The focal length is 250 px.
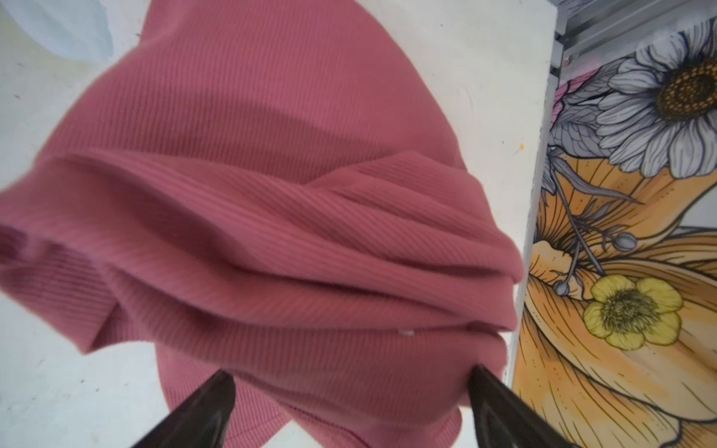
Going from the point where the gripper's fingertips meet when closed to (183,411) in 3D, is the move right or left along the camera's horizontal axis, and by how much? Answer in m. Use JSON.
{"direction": "left", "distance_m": 0.046}

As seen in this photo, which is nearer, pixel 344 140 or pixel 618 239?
pixel 344 140

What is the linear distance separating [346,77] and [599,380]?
0.312m

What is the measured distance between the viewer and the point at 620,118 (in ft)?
0.762

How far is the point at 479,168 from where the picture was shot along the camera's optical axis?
0.195 metres

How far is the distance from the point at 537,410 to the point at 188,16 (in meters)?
0.396

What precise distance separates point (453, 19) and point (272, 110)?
6.45 inches

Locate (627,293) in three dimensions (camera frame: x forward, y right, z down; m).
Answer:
(0.214, 0.236, 0.045)

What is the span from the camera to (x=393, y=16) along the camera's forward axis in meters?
0.162

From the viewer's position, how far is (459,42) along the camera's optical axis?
0.594ft

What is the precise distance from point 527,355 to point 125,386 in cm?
35.1

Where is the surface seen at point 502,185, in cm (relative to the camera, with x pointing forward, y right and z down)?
(20.5, 12.3, -3.8)

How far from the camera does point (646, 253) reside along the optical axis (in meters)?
0.206

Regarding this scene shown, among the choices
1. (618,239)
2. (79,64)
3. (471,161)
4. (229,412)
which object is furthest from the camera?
(618,239)

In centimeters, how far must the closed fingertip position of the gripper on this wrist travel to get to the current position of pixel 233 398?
4.2

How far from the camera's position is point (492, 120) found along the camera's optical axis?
0.644ft

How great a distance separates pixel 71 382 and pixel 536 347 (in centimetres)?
37.2

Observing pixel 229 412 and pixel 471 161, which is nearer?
pixel 229 412

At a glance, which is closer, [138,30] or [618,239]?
[138,30]

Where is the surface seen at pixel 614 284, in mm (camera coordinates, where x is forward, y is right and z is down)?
(222, 233, 40)

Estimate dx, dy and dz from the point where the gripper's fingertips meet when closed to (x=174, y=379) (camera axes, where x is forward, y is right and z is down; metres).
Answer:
(0.031, -0.088, 0.017)

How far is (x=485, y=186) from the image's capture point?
198 millimetres

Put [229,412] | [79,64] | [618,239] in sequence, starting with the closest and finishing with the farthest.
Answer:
[229,412] → [79,64] → [618,239]

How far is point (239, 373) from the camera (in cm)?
7.2

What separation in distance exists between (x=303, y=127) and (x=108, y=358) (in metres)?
0.139

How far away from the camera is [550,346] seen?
261 millimetres

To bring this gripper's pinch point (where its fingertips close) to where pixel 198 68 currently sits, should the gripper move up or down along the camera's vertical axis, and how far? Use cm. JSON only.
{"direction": "up", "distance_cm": 10.6}
